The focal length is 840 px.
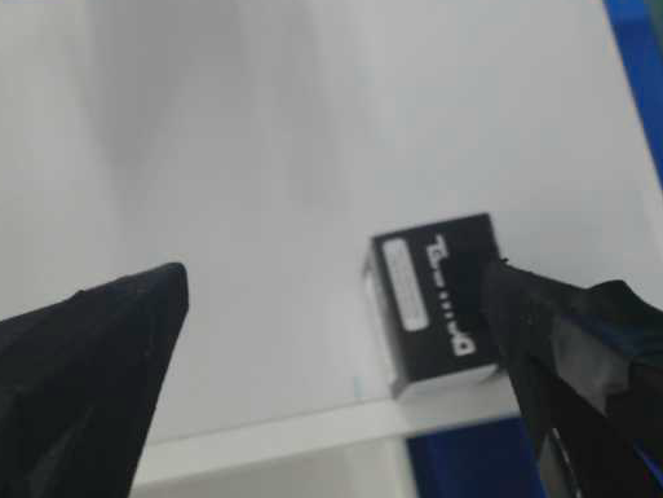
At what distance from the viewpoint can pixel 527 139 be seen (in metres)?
0.392

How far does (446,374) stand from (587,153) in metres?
0.147

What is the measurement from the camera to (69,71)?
1.303 feet

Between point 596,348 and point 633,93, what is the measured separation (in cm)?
40.6

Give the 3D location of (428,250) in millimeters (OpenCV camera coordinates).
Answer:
(36, 0, 317)

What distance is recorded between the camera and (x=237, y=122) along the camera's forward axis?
39.2 centimetres

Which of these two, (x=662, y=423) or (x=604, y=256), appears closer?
(x=662, y=423)

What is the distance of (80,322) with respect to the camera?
4.44 inches

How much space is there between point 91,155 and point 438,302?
17.9 centimetres

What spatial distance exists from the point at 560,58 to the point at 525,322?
0.975ft

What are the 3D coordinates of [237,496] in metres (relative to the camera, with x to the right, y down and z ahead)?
(-0.047, 0.122, 0.412)

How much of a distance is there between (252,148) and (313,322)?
0.284 feet

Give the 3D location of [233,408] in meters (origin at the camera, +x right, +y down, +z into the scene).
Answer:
(-0.041, 0.067, 0.353)

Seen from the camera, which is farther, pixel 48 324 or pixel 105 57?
pixel 105 57

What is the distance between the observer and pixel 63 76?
0.396m

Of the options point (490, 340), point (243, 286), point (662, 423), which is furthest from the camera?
point (243, 286)

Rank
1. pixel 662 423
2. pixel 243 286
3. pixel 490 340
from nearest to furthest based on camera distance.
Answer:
pixel 662 423 < pixel 490 340 < pixel 243 286

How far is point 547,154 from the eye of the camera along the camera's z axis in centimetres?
39.0

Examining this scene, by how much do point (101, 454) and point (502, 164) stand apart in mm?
297

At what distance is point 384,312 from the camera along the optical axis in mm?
323

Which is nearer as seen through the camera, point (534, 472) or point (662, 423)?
point (662, 423)

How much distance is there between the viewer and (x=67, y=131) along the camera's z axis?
1.277ft

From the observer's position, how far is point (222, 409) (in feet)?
1.159
